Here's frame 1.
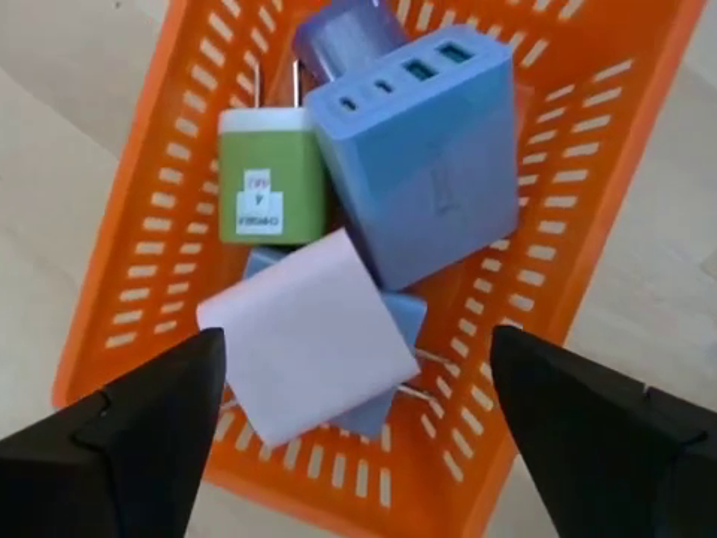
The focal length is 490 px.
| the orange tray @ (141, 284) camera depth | 4.9 in. |
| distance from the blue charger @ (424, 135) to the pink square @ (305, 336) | 2.2 in. |
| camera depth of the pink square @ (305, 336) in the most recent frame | 4.8 in. |
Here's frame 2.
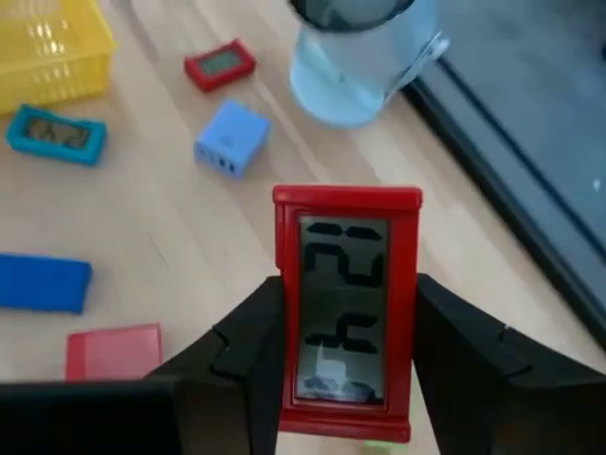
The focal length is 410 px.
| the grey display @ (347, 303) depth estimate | 3.7 in. |
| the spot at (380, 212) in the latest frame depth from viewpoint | 3.6 in. |
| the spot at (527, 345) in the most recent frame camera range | 2.6 in. |
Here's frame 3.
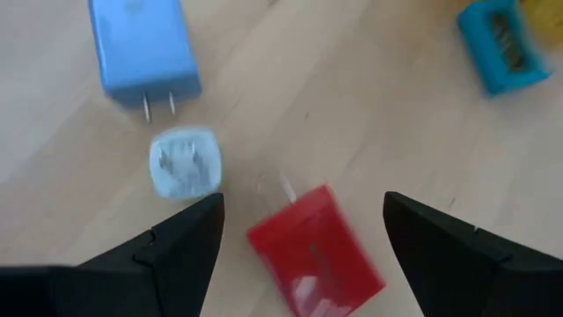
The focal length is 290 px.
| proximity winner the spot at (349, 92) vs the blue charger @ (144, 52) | The blue charger @ (144, 52). |
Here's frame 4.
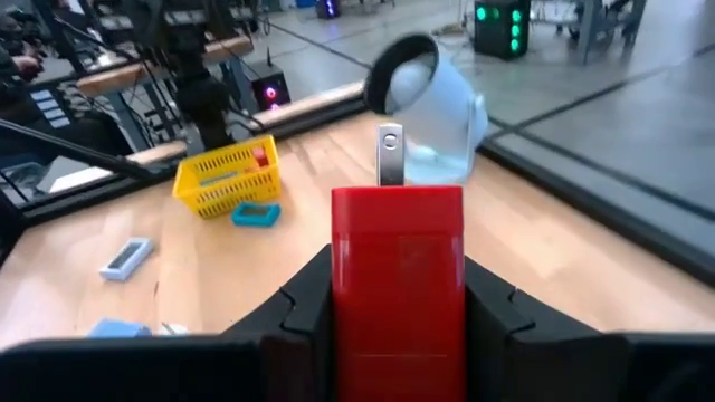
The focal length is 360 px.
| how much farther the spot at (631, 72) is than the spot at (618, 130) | 22.8 in. |
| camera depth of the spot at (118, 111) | 69.0 in. |
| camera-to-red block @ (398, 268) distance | 2.9 in. |
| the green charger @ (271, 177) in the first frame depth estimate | 5.0 in. |
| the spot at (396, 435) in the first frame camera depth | 6.3 in. |
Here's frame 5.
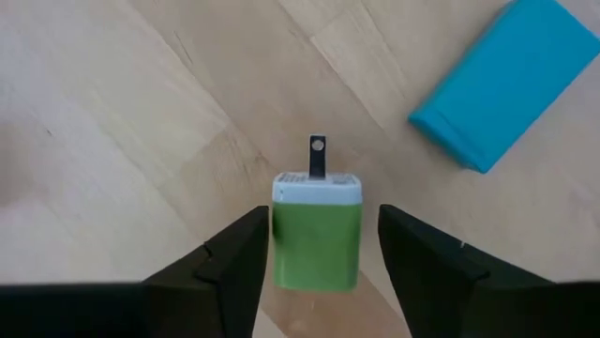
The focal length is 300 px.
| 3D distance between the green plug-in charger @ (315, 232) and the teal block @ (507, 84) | 3.5 in. |
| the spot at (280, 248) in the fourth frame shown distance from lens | 17.9 in. |
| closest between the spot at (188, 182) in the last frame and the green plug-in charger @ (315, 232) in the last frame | The green plug-in charger @ (315, 232) in the last frame. |
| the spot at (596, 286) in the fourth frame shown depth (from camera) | 13.1 in. |
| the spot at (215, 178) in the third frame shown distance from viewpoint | 4.9 in. |
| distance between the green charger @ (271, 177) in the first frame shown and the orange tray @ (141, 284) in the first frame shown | 1.8 in. |
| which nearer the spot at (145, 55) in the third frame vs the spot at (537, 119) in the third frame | The spot at (145, 55) in the third frame. |
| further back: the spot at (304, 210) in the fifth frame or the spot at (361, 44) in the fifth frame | The spot at (361, 44) in the fifth frame. |
